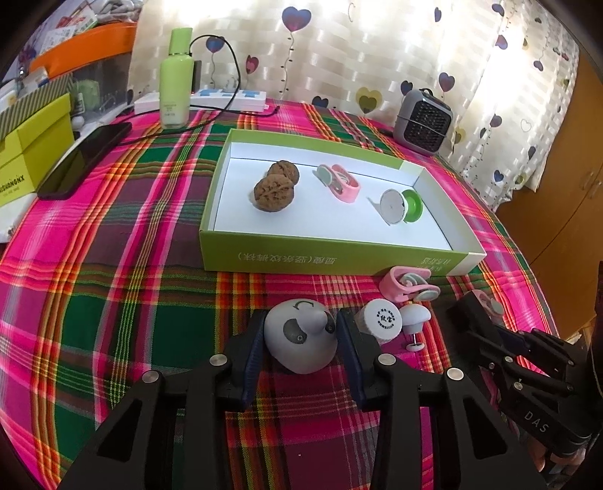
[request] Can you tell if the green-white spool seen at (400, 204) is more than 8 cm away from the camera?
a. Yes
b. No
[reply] a
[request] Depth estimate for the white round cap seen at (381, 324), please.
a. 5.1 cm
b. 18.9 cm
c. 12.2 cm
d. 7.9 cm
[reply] c
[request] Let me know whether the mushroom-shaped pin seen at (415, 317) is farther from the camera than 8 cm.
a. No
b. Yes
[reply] b
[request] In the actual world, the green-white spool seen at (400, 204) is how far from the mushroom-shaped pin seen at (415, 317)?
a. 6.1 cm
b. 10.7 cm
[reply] b
